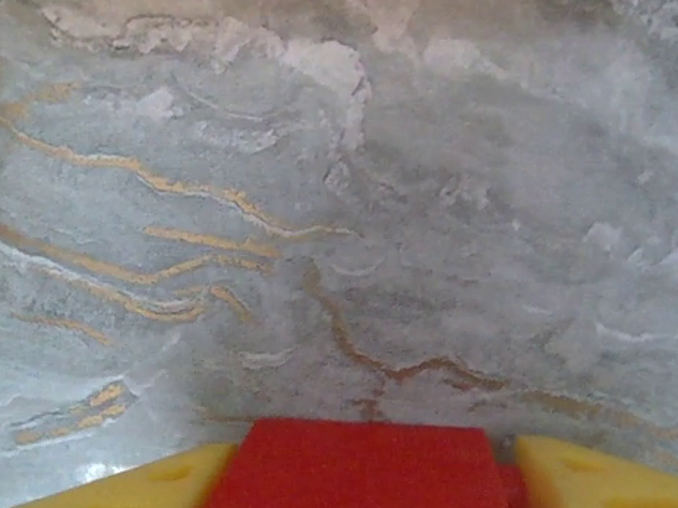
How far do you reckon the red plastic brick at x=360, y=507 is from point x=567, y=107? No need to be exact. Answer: 6 cm
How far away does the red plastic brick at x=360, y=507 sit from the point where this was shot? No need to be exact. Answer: 7 cm
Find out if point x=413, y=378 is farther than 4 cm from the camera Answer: yes
